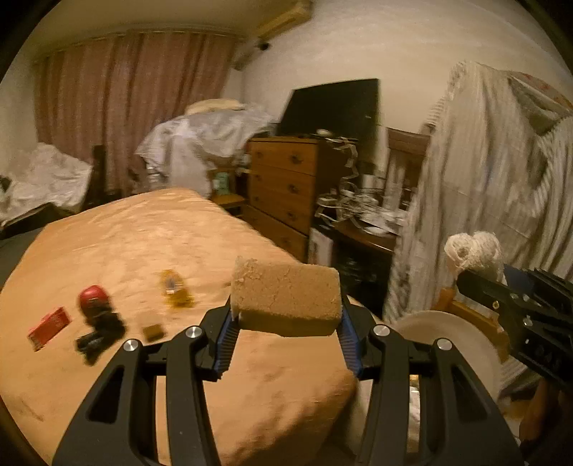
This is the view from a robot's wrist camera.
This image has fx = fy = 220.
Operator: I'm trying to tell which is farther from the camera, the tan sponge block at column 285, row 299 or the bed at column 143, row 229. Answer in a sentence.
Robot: The farther one is the bed.
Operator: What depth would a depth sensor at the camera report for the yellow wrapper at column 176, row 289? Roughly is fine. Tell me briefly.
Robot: 38 cm, roughly.
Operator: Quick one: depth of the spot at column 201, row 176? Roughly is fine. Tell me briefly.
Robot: Depth: 189 cm.
